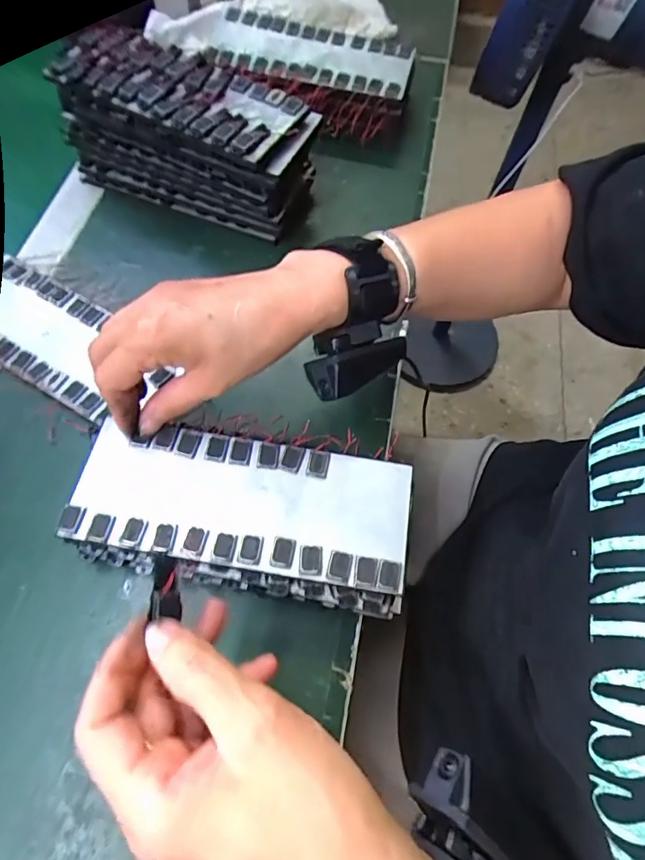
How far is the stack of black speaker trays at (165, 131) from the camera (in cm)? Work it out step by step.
Endpoints: (43, 71), (314, 180)
Physical size: about 25.6 cm
Size in the image = sqrt((314 - 43)^2 + (180 - 71)^2) = 292 px
Focal length: about 500 px
Distance from the camera = focal length * physical size / size in the image = 500 * 25.6 / 292 = 43.8 cm
